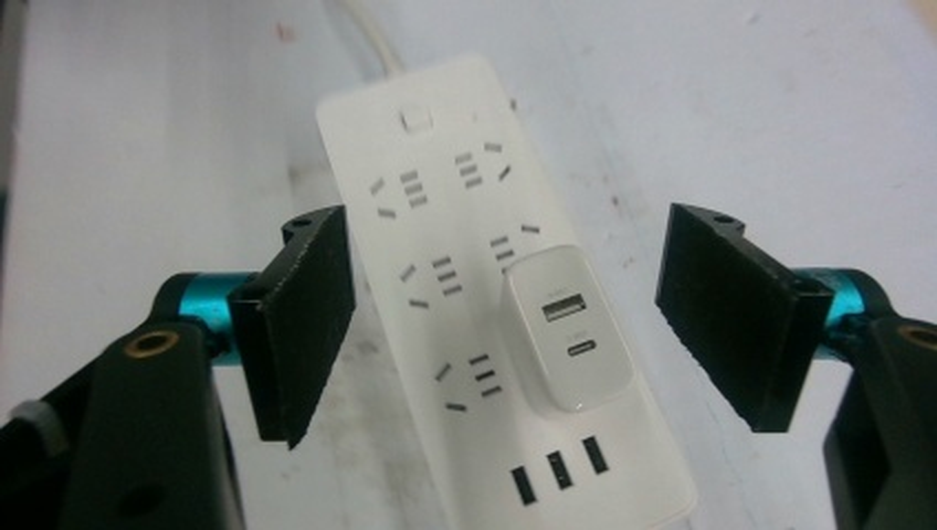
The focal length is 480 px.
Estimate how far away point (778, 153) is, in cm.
24.7
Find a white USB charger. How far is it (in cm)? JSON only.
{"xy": [569, 332], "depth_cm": 13.7}
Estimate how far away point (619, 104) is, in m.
0.258
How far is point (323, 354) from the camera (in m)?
0.095
